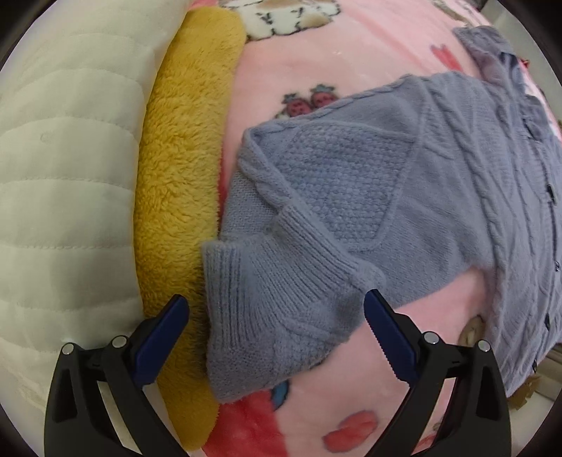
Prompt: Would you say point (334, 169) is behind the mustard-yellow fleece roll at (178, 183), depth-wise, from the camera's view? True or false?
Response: true

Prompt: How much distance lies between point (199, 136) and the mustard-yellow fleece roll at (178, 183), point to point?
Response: 0.033m

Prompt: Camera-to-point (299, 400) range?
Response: 0.146m

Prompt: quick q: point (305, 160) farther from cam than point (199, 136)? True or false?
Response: true

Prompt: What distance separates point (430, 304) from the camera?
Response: 0.146m

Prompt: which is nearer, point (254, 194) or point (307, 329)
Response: point (307, 329)

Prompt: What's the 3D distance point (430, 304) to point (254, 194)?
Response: 0.173m

